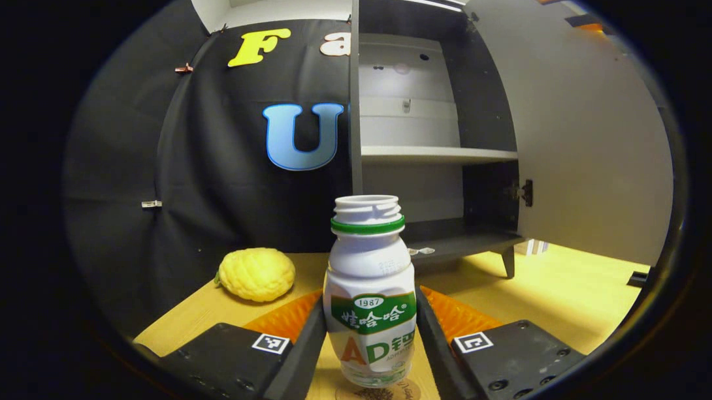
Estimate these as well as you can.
The spot at pixel (193, 229) sits 635 millimeters from the camera.
distance from the spot at pixel (407, 135) to the spot at pixel (243, 156) is roughly 572 millimeters
The segment joining the spot at pixel (220, 303) and the spot at pixel (452, 253) has a length of 478 millimeters.
Looking through the camera, the spot at pixel (407, 135) is about 578 millimeters away.
The Euclidean distance from the spot at pixel (193, 229) to the spot at pixel (411, 130) measures 894 millimeters.
Comparing how far the spot at pixel (220, 303) and the spot at pixel (482, 115) are from the camera, the farther is the spot at pixel (482, 115).
The spot at pixel (411, 130) appears at a camera distance of 578 millimeters.
Looking through the camera, the spot at pixel (452, 253) is about 315 millimeters away.
